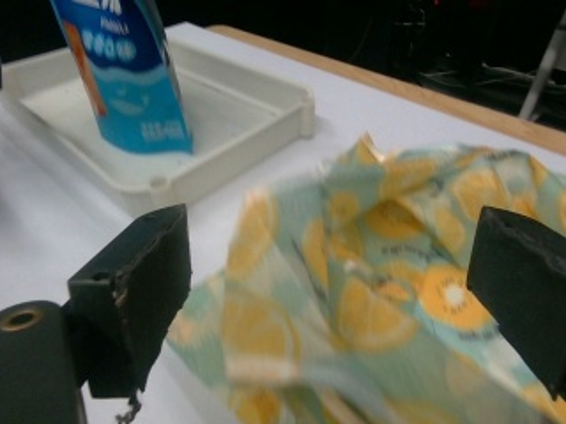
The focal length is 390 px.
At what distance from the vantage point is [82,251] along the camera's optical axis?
0.904 ft

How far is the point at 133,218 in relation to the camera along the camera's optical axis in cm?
29.6

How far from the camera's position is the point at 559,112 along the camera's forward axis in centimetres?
161.4

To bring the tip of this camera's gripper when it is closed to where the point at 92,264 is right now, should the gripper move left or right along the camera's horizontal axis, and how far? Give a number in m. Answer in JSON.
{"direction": "left", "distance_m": 0.045}

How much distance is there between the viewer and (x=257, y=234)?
158mm

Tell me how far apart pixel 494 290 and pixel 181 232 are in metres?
0.072

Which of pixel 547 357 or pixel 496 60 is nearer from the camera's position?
pixel 547 357

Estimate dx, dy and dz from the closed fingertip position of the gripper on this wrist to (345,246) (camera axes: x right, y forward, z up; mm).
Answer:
(28, 125, -13)

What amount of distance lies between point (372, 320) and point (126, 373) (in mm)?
103

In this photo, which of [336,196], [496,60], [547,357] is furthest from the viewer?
[496,60]

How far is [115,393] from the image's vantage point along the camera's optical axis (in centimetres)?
6.9

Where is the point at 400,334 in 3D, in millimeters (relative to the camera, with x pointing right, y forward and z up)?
(43, 140, -45)

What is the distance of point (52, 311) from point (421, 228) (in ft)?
0.757

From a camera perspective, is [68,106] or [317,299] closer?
[317,299]

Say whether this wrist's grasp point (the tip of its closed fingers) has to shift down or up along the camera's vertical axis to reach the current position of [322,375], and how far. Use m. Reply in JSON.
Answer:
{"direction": "down", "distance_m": 0.043}

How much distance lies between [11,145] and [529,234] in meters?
0.447

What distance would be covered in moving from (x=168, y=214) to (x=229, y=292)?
66 mm

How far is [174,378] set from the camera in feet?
0.673

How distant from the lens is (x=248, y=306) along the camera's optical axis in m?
0.141

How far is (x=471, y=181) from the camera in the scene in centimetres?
26.1

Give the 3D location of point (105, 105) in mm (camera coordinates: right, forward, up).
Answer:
(-154, 335, 93)

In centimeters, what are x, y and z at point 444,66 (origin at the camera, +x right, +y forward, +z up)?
(77.6, 181.7, 69.9)

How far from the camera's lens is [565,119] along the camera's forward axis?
157.8cm

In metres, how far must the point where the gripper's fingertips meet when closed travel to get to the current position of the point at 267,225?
0.052

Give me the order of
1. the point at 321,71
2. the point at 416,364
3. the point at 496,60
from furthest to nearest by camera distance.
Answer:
the point at 496,60, the point at 321,71, the point at 416,364

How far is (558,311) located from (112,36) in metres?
0.319

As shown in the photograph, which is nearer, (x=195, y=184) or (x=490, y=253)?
(x=490, y=253)
